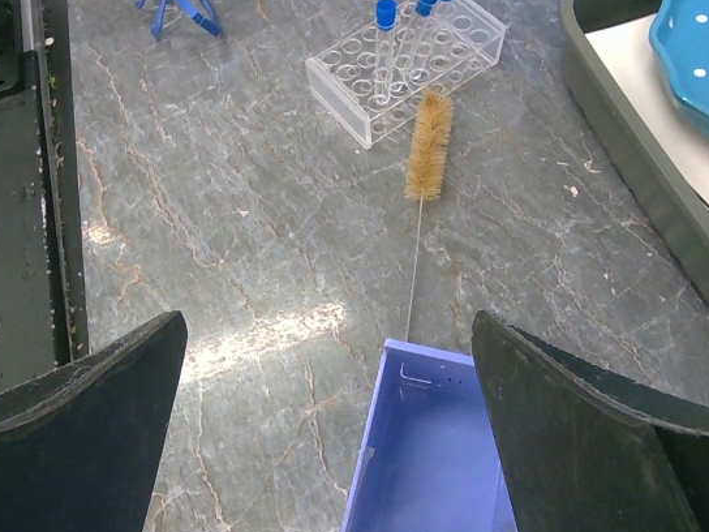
Query: Can you tell if the bristle brush at <429, 128> is closer to the camera than the lavender box at <441, 467>?
Result: No.
Query: Point <405, 363> or the test-tube rack at <412, 63>, farther from camera?
Result: The test-tube rack at <412, 63>.
Query: What's the distance to point <327, 227> from the camera position? [centimetres]
Result: Roughly 36.0 centimeters.
Query: From this vantage point, how far off is point <601, 485>? [centimetres]
Result: Roughly 8.3 centimeters.
Query: Need the camera-distance difference: point <236, 185> minus point <71, 523>. [centimetres]
Result: Roughly 29.6 centimeters.
